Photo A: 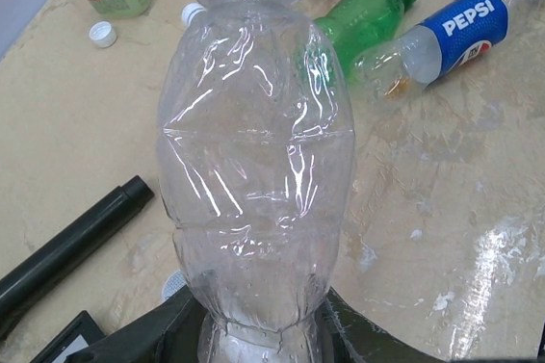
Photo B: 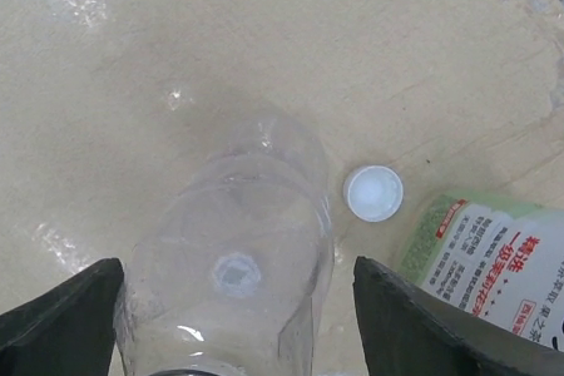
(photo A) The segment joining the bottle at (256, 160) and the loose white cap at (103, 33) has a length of 0.49 m.
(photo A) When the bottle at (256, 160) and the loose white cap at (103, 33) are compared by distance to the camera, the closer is the bottle.
